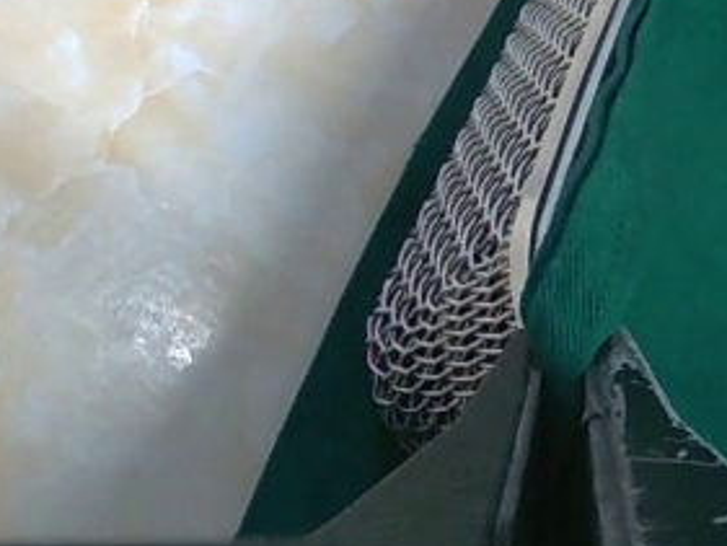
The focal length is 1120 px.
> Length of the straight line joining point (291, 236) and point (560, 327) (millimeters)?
around 91 mm
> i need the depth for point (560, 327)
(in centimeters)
around 14 cm
